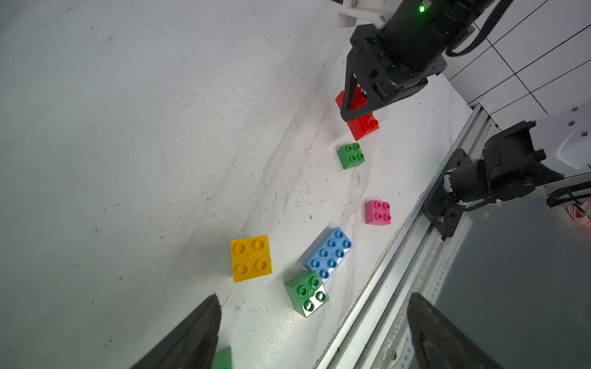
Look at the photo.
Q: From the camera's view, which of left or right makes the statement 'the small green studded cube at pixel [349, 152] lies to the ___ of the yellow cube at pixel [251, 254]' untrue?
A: left
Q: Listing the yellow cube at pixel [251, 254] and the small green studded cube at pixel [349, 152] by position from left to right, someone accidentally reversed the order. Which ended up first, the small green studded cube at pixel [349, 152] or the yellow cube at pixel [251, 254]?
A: the small green studded cube
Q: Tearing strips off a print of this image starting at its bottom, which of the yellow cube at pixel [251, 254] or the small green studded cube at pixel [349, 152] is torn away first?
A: the yellow cube
